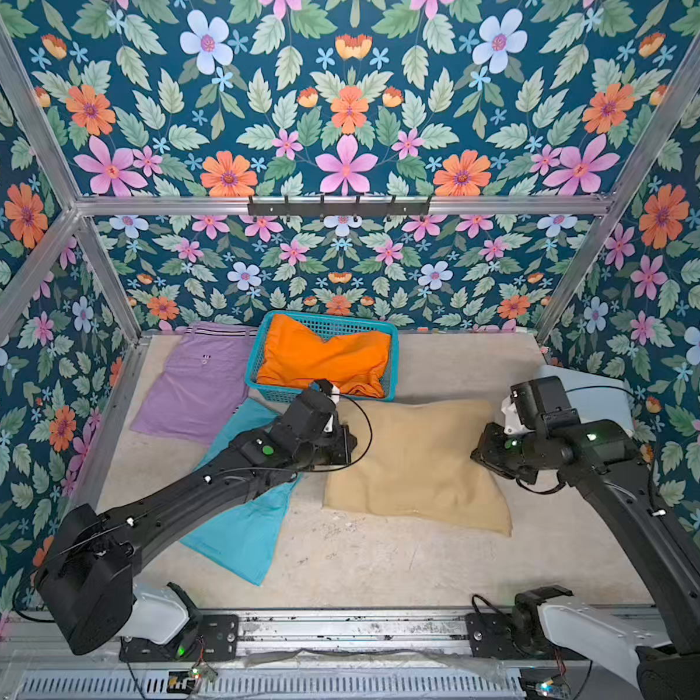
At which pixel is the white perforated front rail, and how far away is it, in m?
(293, 684), 0.713 m
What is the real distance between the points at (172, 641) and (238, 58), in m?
0.96
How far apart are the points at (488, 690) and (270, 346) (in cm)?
80.8
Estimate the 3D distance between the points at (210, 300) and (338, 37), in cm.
67.8
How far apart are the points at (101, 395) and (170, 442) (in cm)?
24.7
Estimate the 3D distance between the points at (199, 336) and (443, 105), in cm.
79.6
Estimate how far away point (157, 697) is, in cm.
70.8
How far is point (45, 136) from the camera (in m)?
0.83
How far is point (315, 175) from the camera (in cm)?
91.6
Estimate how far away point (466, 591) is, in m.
0.80
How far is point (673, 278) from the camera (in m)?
0.82
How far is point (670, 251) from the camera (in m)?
0.83
